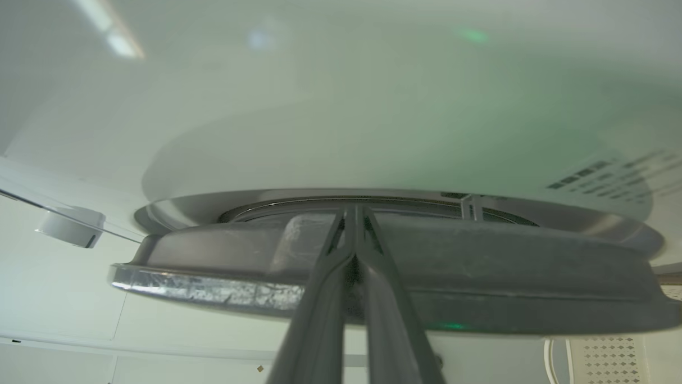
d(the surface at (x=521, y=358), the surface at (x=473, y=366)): 18.9 cm
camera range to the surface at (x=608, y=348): 32.8 cm
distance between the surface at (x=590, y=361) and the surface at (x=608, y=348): 3.2 cm
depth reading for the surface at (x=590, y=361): 32.7 cm
